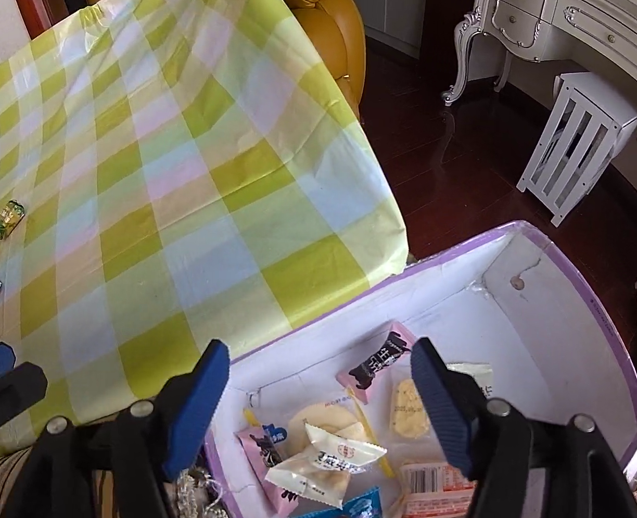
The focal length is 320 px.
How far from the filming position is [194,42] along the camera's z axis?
0.283m

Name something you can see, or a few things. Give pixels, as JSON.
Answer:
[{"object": "purple-rimmed box", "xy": [598, 317]}]

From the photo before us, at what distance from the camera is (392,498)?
21.4 cm

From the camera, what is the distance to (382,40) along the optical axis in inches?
66.58

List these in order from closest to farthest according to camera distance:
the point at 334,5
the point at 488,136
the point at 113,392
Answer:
the point at 113,392, the point at 334,5, the point at 488,136

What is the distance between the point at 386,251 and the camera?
8.13 inches

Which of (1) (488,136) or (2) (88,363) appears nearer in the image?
(2) (88,363)

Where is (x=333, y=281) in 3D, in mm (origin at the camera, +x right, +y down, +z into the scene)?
(10, 14, 199)

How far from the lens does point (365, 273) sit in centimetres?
20.1

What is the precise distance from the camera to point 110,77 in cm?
34.7

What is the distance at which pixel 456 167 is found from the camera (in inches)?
42.66

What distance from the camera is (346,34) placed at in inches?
33.03

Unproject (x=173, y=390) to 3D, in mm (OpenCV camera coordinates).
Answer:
(-42, 38, 81)

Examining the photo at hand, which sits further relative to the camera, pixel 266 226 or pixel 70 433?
pixel 266 226

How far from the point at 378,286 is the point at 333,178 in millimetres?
84

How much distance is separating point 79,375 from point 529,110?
6.197 feet

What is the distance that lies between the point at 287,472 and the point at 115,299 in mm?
179

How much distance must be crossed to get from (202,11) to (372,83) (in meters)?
1.367
